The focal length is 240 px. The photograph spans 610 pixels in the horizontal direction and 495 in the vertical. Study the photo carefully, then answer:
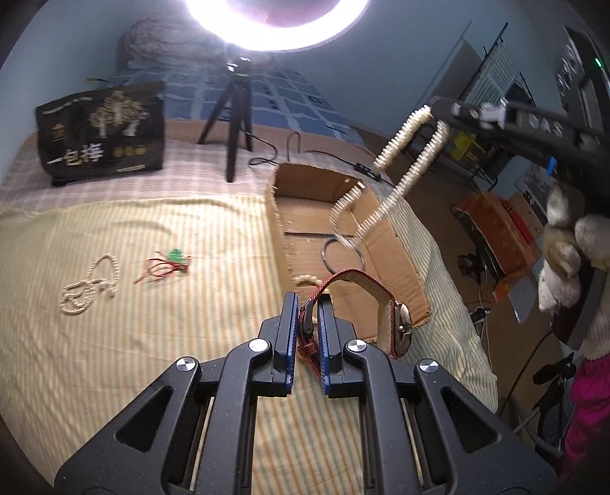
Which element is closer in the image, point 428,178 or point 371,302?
point 371,302

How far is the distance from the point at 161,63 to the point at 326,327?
3.790ft

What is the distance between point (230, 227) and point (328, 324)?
243 mm

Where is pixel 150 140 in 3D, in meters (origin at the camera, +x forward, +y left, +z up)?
(0.274, 0.232, 0.149)

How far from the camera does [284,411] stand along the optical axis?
0.623 ft

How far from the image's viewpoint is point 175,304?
0.709 ft

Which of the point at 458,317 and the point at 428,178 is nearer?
the point at 458,317

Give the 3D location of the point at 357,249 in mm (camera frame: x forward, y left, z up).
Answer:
(360, -81, -14)

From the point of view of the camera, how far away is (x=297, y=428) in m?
0.181

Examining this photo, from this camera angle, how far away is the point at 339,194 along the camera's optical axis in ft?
1.320

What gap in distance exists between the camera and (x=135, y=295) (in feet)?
0.661

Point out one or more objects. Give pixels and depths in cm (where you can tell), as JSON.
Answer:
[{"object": "red-strapped wristwatch", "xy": [397, 328], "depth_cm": 11.1}, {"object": "cream pearl necklace", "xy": [401, 138]}, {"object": "open brown cardboard box", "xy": [385, 244], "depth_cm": 34.4}]

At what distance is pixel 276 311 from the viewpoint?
256mm

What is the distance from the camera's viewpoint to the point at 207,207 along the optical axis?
0.306 metres

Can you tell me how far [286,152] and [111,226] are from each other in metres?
0.368

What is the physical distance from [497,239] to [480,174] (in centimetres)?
131.9

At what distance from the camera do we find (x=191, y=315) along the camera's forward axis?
217mm

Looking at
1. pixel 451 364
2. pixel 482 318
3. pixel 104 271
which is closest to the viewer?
pixel 104 271
